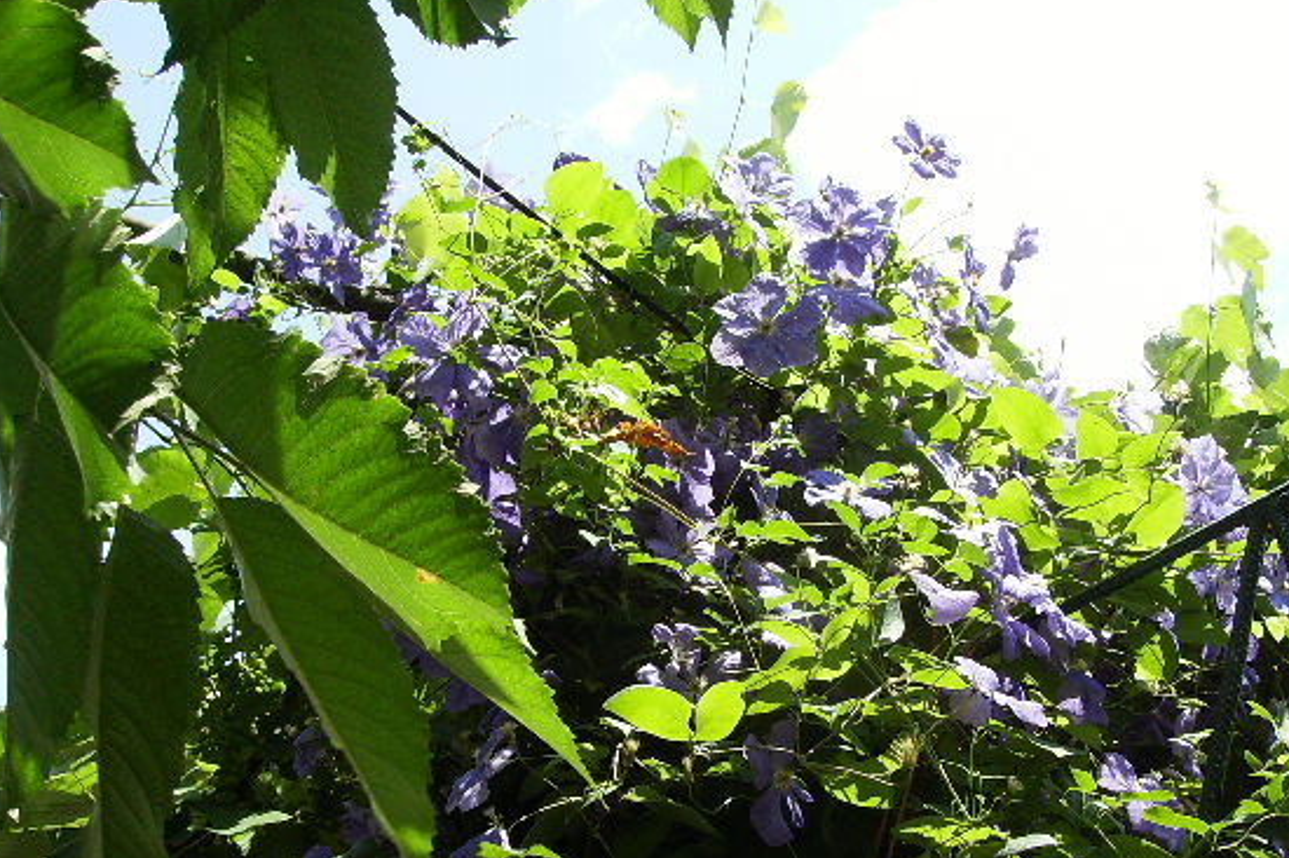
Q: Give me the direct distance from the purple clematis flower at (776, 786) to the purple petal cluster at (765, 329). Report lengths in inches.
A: ~16.9 in
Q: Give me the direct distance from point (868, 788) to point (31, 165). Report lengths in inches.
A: ~29.4 in
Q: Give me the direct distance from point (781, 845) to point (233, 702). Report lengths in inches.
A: ~24.3 in
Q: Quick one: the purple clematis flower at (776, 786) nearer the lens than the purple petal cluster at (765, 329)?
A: yes
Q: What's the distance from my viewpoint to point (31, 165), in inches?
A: ~31.8 in
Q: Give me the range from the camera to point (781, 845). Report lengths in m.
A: ~1.388 m
